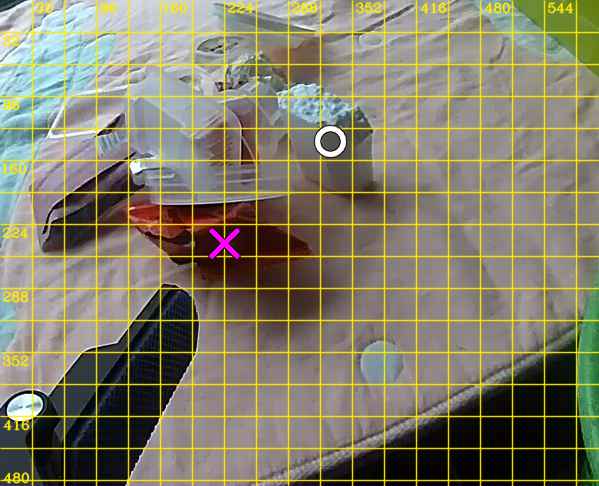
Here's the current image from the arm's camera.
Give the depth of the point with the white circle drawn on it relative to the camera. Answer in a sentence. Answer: It's about 307 mm away.
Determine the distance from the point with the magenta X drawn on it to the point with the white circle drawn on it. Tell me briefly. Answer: Somewhere around 86 mm.
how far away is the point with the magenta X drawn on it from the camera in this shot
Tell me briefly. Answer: Looks like 279 mm.
